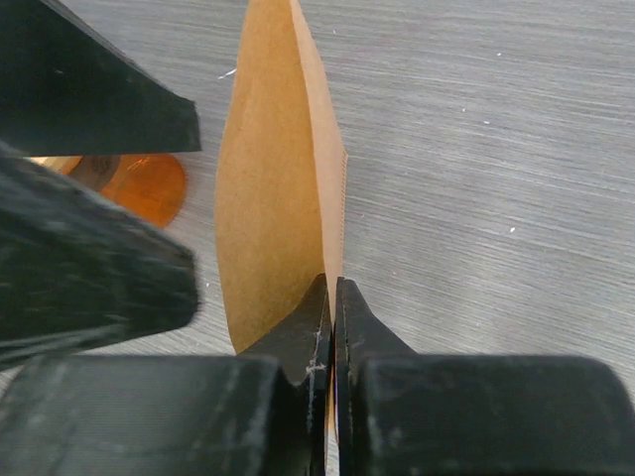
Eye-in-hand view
- Is the distance from the camera to the point at (356,96) smaller than the distance from the camera to the point at (474,202)? Yes or no?
= No.
- Is the distance from the camera to the point at (600,167) smaller than the distance from the camera to the point at (80,343)? Yes or no?
= No.
- For the log: distance between the point at (80,343) and the point at (539,67)? (Unit: millimetres) No need to be exact. Just the number.
= 373
- Between the point at (474,202) and the point at (616,152), what's the distance? (Unit: millimetres) No need to be exact. Just the number.
= 106
- Where along the depth axis is the point at (616,152), counting from the camera? (Unit: millimetres) No need to be exact. Just the number.
= 296
- Straight-line distance, the point at (548,86) to the point at (600,167)? (Unit: millimetres) No need to be exact. Just the number.
= 78
- What depth does the camera see the point at (548,86) at? (Unit: millimetres) No need to be exact. Just the number.
= 327
- Is the point at (539,67) out past 500 millimetres from the camera? Yes or no?
= No.
